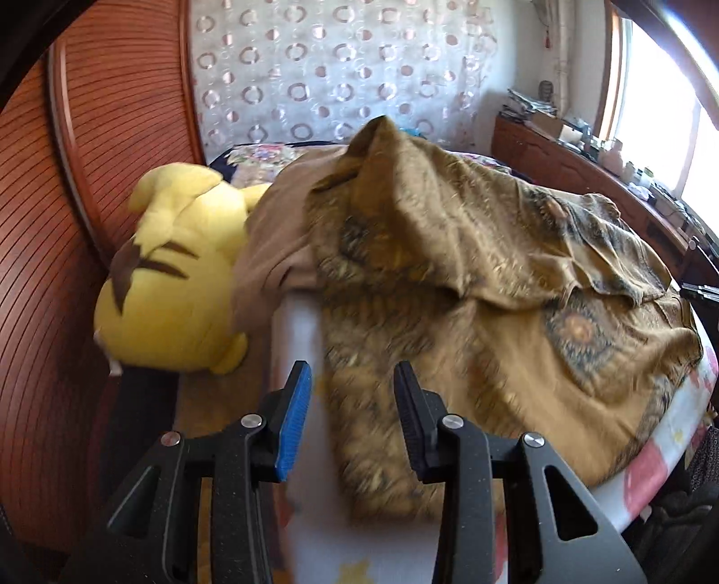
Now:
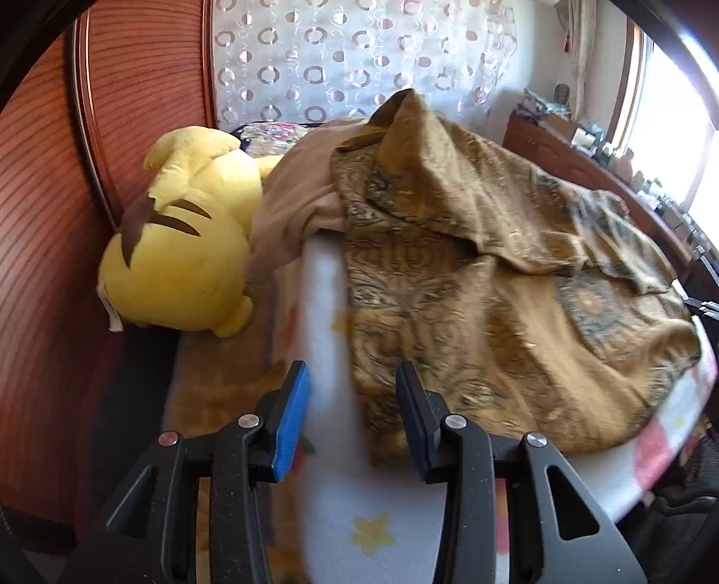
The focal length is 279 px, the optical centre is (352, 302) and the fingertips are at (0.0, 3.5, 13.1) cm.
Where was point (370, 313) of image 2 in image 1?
[346, 375]
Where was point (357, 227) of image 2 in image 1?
[332, 285]
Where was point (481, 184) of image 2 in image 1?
[464, 210]
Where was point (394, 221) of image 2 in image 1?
[369, 274]
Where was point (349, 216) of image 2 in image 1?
[323, 273]
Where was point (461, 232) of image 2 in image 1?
[440, 279]
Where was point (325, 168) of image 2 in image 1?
[299, 214]
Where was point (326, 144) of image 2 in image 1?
[301, 184]
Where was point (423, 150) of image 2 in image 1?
[397, 188]
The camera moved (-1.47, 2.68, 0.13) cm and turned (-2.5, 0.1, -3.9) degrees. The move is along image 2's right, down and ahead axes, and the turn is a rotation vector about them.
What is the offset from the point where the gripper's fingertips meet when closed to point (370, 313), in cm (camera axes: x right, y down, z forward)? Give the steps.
In image 1: (346, 375)
Lens distortion: small
With the camera's turn undone = (346, 375) rotated by (2.5, -0.1, 3.9) degrees = (341, 362)
Parallax in y = 362 - 313 = 49 px
Pixels from centre = 362 - 302 = 60 px
Depth = (focal length · move down - pixels from centre · move ahead) / parallax = (279 · 2.68 - 60 · 0.13) / 49 = (747.72 - 7.8) / 49 = 739.92 / 49 = 15.1 cm
Right of the camera = (x - centre x) · depth / focal length = (370 - 352) · 15.1 / 279 = 1.0 cm
Down from the camera = (y - centre y) · depth / focal length = (313 - 302) · 15.1 / 279 = 0.6 cm
Offset = (right, down, depth) - fingertips = (1.0, 0.6, 15.1) - (0.0, 3.5, 13.1) = (1.0, -2.9, 2.0) cm
Is that point where the fingertips would close? no
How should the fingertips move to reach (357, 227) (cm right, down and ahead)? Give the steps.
In image 1: (332, 285)
Lens distortion: small
With the camera's turn undone = (332, 285) rotated by (2.5, -0.1, 3.9) degrees = (333, 271)
Parallax in y = 271 - 227 = 44 px
Pixels from centre = 271 - 302 = -31 px
Depth = (focal length · move down - pixels from centre · move ahead) / parallax = (279 · 2.68 - (-31) · 0.13) / 44 = (747.72 - (-4.03)) / 44 = 751.75 / 44 = 17.1 cm
Right of the camera = (x - centre x) · depth / focal length = (357 - 352) · 17.1 / 279 = 0.3 cm
Down from the camera = (y - centre y) · depth / focal length = (227 - 302) · 17.1 / 279 = -4.6 cm
Offset = (right, down, depth) - fingertips = (0.3, -4.6, 17.1) - (0.0, 3.5, 13.1) = (0.3, -8.1, 4.0) cm
Is that point where the fingertips would close? no
